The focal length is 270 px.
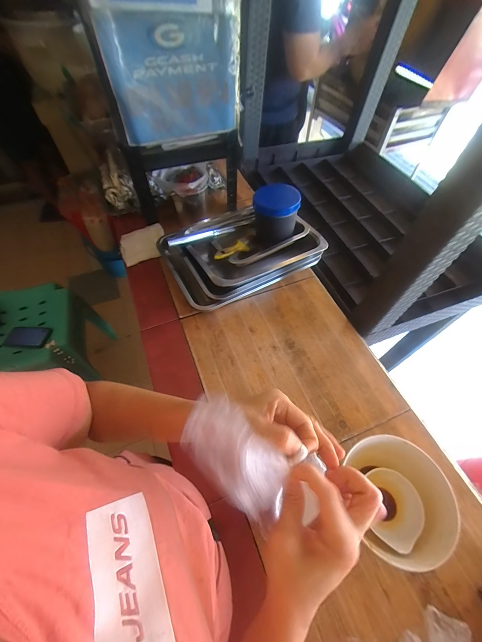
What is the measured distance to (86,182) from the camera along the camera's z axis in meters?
1.228

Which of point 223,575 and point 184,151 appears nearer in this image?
point 223,575

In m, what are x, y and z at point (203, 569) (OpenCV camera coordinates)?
(-0.040, 0.261, 0.281)

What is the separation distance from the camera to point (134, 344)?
1532mm

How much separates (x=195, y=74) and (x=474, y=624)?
1079mm

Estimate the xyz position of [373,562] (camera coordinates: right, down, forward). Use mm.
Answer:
(219, 400, 443)

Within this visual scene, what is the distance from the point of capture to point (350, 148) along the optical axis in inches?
46.76

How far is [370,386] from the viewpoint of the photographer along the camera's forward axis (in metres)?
0.592

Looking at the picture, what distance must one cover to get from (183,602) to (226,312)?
21.69 inches

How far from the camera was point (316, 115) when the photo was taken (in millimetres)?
1500

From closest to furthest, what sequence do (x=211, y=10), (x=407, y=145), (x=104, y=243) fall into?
(x=211, y=10) < (x=407, y=145) < (x=104, y=243)

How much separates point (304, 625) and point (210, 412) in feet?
0.609

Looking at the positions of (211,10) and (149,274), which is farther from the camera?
(149,274)

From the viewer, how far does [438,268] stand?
0.483m

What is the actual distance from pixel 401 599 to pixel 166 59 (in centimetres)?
102.8

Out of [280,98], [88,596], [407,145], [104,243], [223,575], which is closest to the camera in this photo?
[88,596]

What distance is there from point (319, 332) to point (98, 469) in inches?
21.38

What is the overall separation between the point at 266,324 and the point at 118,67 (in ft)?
1.984

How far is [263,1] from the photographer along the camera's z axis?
2.276 ft

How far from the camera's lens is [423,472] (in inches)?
17.14

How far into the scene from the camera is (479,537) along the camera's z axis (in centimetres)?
45.4

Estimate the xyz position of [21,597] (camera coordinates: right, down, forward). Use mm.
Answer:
(-121, 152, 147)

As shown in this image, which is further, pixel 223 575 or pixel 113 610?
pixel 223 575
